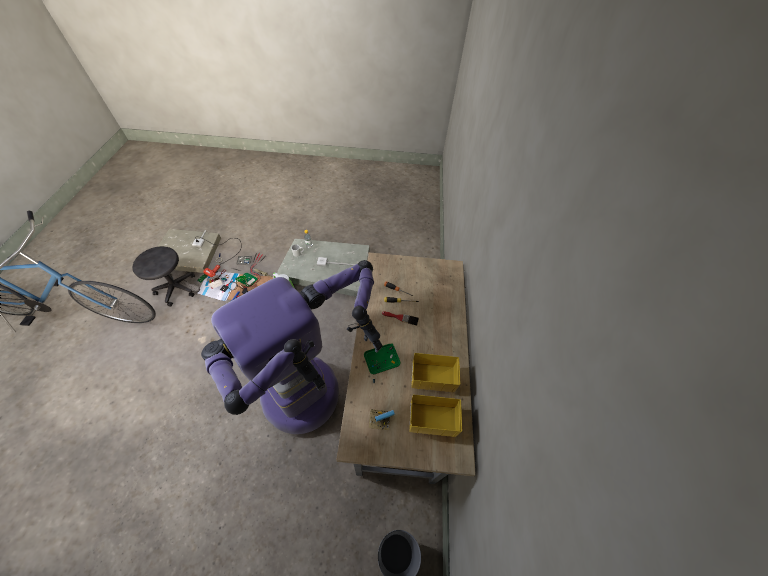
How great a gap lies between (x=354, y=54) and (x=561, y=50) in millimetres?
3020

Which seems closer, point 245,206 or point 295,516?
point 295,516

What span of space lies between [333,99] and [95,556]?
4356 millimetres

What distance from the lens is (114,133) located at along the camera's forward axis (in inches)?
170.66

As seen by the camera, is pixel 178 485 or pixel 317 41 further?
pixel 317 41

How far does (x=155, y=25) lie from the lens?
344.3 centimetres

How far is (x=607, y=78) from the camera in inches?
32.76

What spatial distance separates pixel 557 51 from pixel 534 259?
2.295ft

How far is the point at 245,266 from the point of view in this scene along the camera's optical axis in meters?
3.365

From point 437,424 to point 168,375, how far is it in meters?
2.228

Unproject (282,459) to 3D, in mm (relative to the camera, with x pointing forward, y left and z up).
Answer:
(2380, 713, -1204)

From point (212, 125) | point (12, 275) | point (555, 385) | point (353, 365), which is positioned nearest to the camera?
point (555, 385)

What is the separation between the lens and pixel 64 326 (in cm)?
291.8

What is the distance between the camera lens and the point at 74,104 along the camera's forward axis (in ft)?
12.409

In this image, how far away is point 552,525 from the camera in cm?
89.2

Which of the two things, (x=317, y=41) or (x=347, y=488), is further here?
(x=317, y=41)

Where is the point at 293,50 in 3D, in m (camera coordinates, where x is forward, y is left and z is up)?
(3.513, 0.938, 2.461)

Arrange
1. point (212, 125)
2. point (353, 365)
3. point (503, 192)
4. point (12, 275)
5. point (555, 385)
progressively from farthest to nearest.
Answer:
point (212, 125), point (12, 275), point (353, 365), point (503, 192), point (555, 385)

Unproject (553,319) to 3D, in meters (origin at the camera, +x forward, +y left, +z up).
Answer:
(0.991, -0.496, -0.092)

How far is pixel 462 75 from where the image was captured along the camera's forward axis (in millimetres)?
3247

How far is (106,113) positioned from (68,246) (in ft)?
6.266

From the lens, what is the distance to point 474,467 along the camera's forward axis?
62.32 inches

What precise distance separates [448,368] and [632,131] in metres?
1.387
